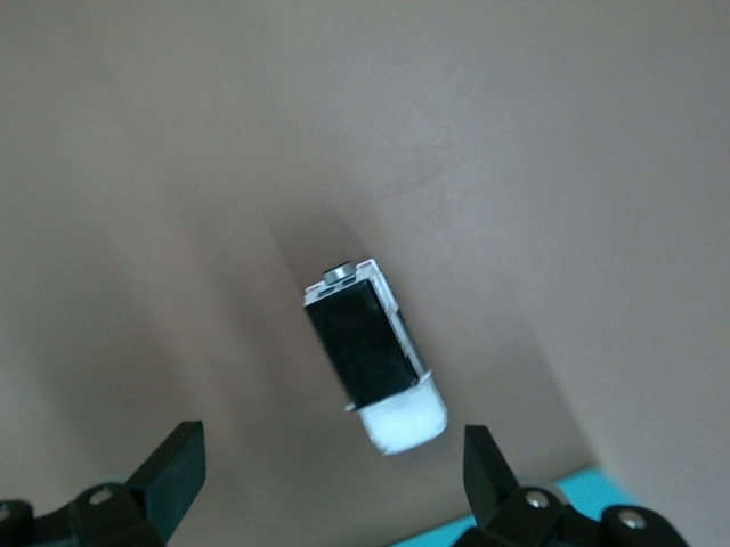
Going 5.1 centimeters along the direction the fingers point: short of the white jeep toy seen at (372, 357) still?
Yes
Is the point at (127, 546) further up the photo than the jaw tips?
No
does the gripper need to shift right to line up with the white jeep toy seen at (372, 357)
Yes
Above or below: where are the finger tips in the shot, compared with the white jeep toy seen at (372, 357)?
Below
